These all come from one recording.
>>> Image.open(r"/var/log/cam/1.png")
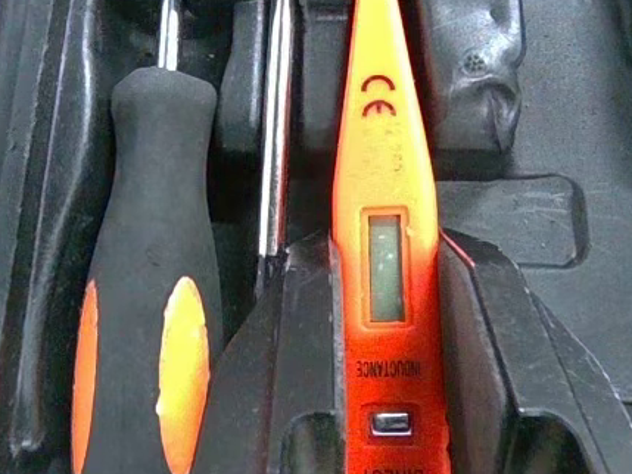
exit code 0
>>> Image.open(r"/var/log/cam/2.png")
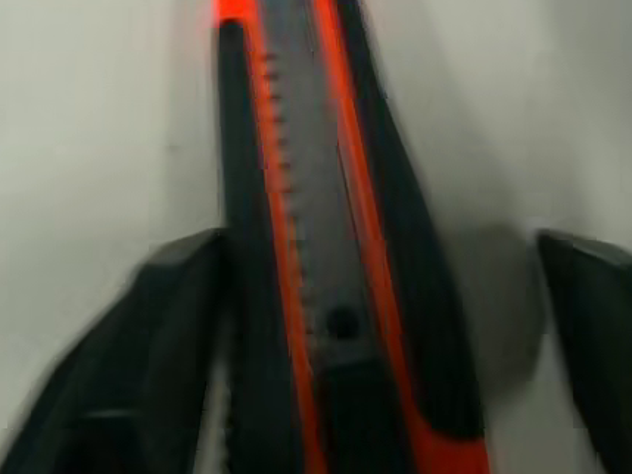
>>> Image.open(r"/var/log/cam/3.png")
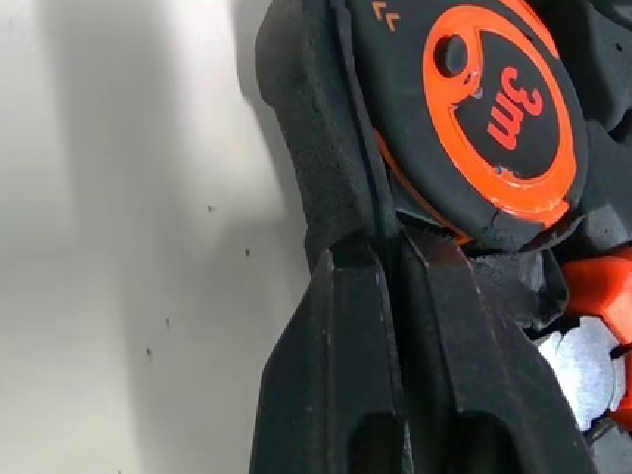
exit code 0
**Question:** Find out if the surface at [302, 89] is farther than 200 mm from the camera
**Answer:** Nope.

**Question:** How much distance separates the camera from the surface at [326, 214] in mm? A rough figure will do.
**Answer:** Around 98 mm.

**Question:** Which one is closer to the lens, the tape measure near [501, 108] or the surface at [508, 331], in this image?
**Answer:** The surface at [508, 331].

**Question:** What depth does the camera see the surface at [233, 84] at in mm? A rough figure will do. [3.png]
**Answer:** Around 114 mm.

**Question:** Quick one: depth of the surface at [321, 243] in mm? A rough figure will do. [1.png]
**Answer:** Around 89 mm.

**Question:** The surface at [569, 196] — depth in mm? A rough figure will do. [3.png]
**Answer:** Around 116 mm.

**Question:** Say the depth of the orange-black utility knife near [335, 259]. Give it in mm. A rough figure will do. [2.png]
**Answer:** Around 90 mm.

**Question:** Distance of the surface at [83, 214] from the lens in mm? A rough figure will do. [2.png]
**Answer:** Around 109 mm.

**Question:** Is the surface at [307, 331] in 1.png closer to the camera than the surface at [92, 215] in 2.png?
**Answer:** Yep.

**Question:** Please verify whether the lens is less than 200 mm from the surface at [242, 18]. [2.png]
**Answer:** Yep.

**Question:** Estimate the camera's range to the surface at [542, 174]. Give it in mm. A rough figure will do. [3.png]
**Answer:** Around 105 mm.

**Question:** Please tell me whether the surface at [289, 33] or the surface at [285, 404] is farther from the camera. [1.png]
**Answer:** The surface at [289, 33].

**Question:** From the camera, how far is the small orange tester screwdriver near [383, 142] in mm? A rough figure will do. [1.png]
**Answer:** Around 88 mm.

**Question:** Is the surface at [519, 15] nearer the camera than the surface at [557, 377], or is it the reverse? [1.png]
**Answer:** The surface at [557, 377].

